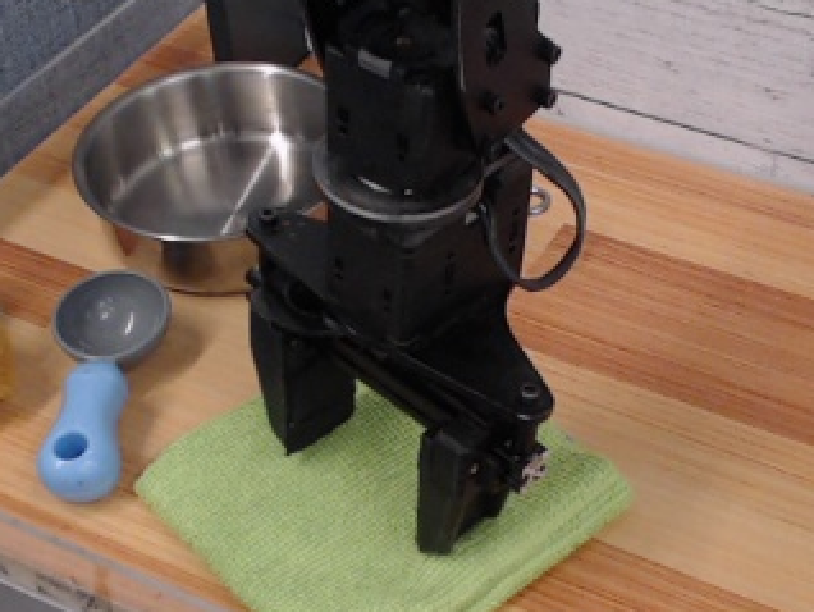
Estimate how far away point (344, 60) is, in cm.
33.9
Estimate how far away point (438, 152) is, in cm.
34.8
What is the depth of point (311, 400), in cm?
43.9
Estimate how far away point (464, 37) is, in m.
0.318
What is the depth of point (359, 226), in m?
0.368
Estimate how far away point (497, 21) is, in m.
0.333
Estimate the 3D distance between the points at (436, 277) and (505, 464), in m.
0.050
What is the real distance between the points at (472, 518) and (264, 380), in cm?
6.9
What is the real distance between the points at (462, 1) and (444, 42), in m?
0.029
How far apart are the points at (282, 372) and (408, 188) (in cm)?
8.9
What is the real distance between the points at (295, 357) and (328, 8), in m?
0.109
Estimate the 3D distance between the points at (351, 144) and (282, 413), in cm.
10.6
